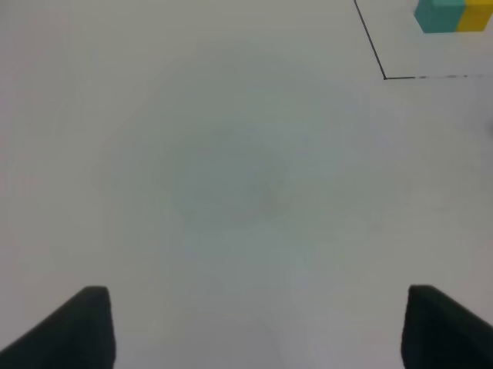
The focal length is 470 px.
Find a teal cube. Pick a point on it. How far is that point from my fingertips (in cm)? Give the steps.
Where the fingertips would meet: at (263, 301), depth ≈ 12.4 cm
Teal cube: at (437, 15), depth ≈ 56.2 cm
Forward = object depth − fingertip depth = 56.2 − 12.4 = 43.8 cm
Right of the fingertips ≈ 21.9 cm
Down from the fingertips ≈ -23.5 cm
Distance = √(forward² + right² + down²) = √(43.8² + 21.9² + (-23.5)²) = 54.3 cm
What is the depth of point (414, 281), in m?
0.381
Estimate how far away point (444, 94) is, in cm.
51.7
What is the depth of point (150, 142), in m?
0.459
